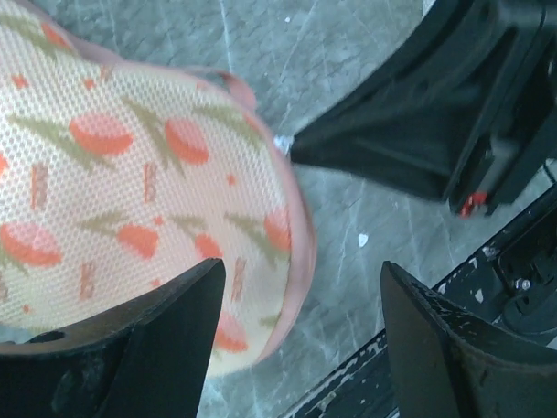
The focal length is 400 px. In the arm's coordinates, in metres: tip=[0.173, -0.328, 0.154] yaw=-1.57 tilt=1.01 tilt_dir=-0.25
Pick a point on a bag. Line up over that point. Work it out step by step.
Bag: at (112, 177)
Spot straight below the gripper: (269, 263)
Offset right in the picture ≈ -0.076 m
Offset up in the picture ≈ 0.044 m
Picture right, in the arm's axes = (cos(yaw), sin(yaw)) = (cos(-1.57), sin(-1.57)) = (0.001, -1.000)
Picture up, in the arm's axes = (-sin(yaw), cos(yaw)) = (1.000, 0.001)
Move = offset right * picture right + offset up * picture up = -0.076 * (0.001, -1.000) + 0.044 * (1.000, 0.001) = (0.044, 0.076) m
Goal = tip + move = (0.173, -0.328) + (0.044, 0.076) = (0.217, -0.252) m
Length of the move = sqrt(0.044^2 + 0.076^2) = 0.088 m
Already lined up (within 0.02 m)? 0.088 >= 0.02, so no
